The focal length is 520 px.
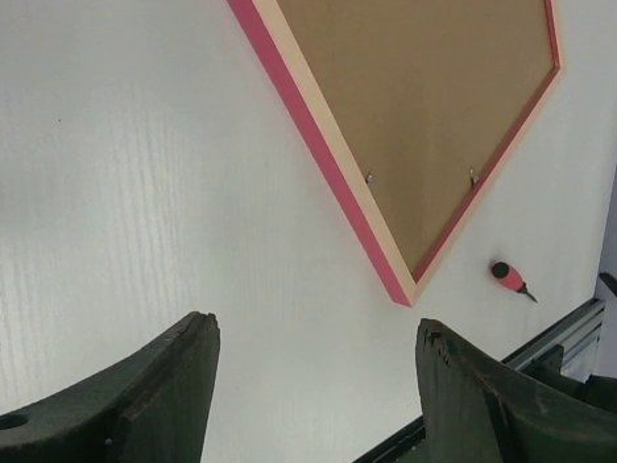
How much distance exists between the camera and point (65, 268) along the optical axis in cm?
24.5

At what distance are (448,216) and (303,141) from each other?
184mm

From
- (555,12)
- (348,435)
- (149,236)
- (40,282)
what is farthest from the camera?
(555,12)

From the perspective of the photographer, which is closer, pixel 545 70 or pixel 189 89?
pixel 189 89

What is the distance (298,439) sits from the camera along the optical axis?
1.257 feet

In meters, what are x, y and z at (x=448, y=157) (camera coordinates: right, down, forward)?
(0.120, -0.063, 0.440)

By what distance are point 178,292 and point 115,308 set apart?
0.117 feet

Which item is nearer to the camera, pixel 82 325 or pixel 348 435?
pixel 82 325

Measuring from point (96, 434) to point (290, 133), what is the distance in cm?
27.2

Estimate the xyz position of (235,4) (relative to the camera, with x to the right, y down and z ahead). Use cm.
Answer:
(-3.8, -11.8, 27.8)

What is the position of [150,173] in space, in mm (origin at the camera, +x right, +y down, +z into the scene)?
(-79, -29, 266)

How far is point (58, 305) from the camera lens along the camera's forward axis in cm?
24.5

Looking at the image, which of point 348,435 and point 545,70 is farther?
point 545,70

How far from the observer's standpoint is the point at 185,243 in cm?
28.7

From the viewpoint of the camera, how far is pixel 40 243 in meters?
0.23

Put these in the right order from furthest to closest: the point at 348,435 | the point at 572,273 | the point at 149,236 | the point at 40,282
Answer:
the point at 572,273 → the point at 348,435 → the point at 149,236 → the point at 40,282

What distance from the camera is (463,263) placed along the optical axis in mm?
509

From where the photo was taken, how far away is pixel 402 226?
1.353 ft

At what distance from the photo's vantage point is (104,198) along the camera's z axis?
9.92 inches

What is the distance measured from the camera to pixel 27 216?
0.23m

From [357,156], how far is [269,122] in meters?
0.08

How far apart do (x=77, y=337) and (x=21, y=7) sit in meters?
0.15

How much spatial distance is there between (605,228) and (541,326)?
246 mm
